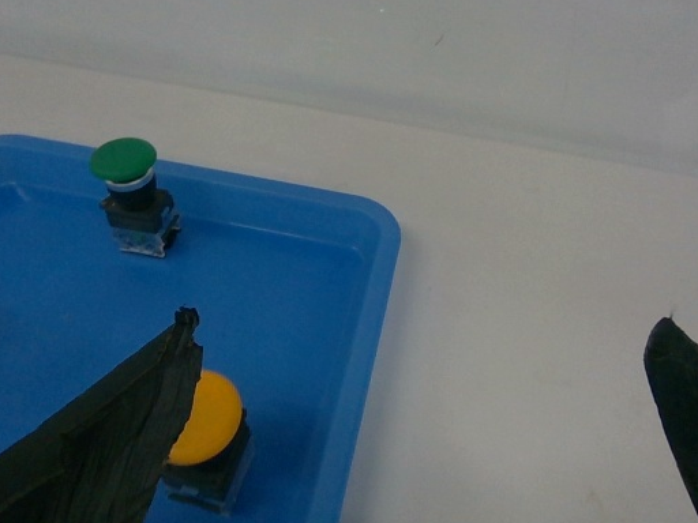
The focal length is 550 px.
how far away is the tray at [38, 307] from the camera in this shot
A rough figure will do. 33 cm
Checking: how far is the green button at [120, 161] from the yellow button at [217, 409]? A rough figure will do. 17 cm
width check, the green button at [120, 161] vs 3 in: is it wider No
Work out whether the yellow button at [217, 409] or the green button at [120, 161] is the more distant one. The green button
